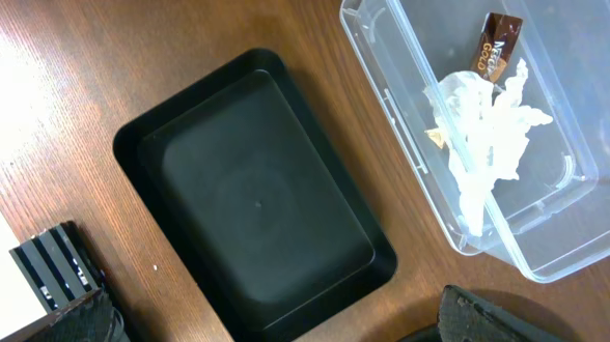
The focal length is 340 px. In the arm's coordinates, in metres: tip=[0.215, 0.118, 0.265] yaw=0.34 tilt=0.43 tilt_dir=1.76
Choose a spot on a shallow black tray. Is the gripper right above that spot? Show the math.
Shallow black tray: pixel (234, 171)
Where the gripper would land: (261, 210)
Offset right in the picture: about -0.029 m
Offset up in the picture: about 0.043 m
Picture right, in the arm's axes = (cos(yaw), sin(yaw)) = (cos(0.34), sin(0.34)) = (0.943, 0.333)
Picture up, in the arm's axes = (-sin(yaw), cos(yaw)) = (-0.333, 0.943)
Move = offset right * picture right + offset up * picture up = -0.029 * (0.943, 0.333) + 0.043 * (-0.333, 0.943) = (-0.042, 0.031) m
Target = tip + move = (0.215, 0.118) + (-0.042, 0.031) = (0.173, 0.149) m
Length of the move = sqrt((-0.042)^2 + 0.031^2) = 0.052 m
Lined up (within 0.02 m)? 0.052 >= 0.02, so no
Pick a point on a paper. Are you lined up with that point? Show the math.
Paper: pixel (493, 124)
Where the gripper would land: (261, 210)
Offset right in the picture: about 0.233 m
Offset up in the picture: about 0.094 m
Picture right, in the arm's axes = (cos(yaw), sin(yaw)) = (cos(0.34), sin(0.34)) = (0.943, 0.333)
Picture up, in the arm's axes = (-sin(yaw), cos(yaw)) = (-0.333, 0.943)
Move = offset right * picture right + offset up * picture up = 0.233 * (0.943, 0.333) + 0.094 * (-0.333, 0.943) = (0.188, 0.166) m
Target = tip + move = (0.215, 0.118) + (0.188, 0.166) = (0.403, 0.284) m
Length of the move = sqrt(0.188^2 + 0.166^2) = 0.251 m
Lined up (within 0.02 m)? 0.251 >= 0.02, so no
